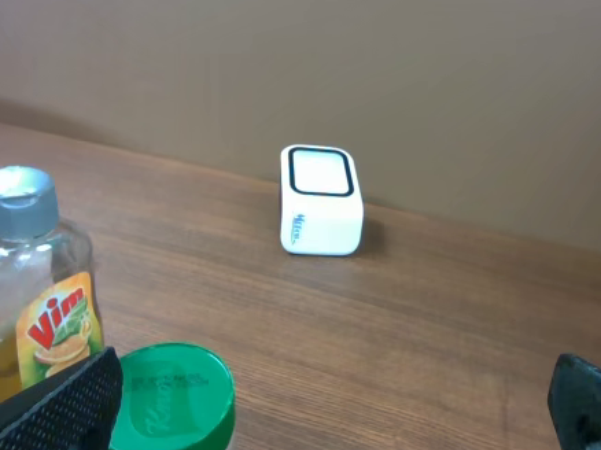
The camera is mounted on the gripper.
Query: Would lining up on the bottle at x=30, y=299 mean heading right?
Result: no
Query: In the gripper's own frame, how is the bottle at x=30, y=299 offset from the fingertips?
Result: left: 0.149 metres / down: 0.057 metres / forward: 0.105 metres
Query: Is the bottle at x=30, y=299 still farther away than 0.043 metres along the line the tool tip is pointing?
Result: yes
